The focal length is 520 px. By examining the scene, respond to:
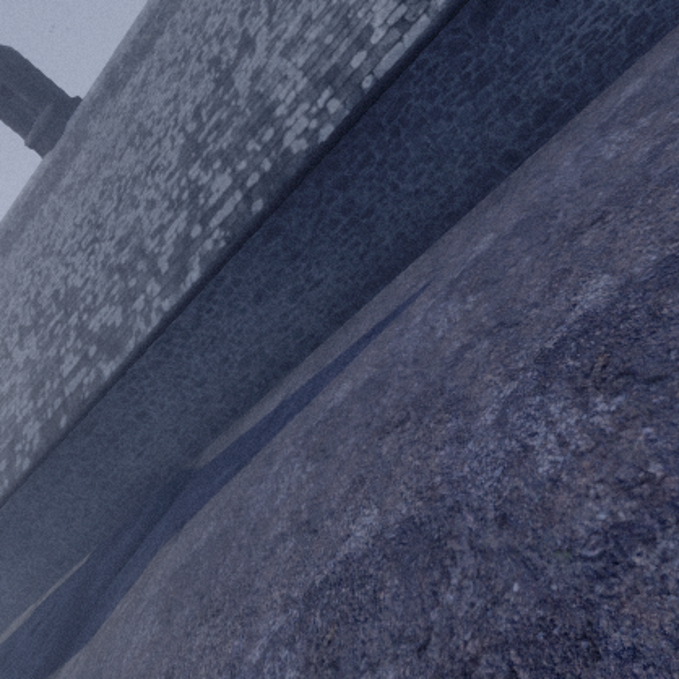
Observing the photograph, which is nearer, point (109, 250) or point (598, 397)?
point (598, 397)

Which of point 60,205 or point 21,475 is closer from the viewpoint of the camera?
point 21,475

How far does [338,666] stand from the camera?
452 cm

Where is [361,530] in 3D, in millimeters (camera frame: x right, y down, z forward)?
(249, 1923, 5547)

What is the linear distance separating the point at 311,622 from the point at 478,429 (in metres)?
2.39

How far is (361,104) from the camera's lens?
348 inches

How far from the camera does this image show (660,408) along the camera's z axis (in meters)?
3.46

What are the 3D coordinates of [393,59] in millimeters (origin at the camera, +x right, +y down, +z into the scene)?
(938, -4829, 8448)

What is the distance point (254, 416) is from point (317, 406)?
3.42 m

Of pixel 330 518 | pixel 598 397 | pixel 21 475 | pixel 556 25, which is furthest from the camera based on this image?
pixel 21 475

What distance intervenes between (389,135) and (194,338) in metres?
6.32

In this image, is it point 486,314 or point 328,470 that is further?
point 328,470

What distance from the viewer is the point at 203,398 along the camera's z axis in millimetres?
13070

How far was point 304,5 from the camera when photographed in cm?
1008

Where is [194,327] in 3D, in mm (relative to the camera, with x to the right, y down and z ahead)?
(-3211, -327, 12039)

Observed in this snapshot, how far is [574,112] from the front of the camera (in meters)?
8.52

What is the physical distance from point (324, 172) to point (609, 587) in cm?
839

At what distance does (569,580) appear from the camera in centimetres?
326

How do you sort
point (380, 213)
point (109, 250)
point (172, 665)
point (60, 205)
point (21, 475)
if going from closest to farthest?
point (172, 665) < point (380, 213) < point (109, 250) < point (21, 475) < point (60, 205)

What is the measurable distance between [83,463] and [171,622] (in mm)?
8056

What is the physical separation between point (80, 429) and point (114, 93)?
9669 millimetres

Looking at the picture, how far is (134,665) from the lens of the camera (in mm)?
8080

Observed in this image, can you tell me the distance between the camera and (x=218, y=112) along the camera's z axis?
11589 mm
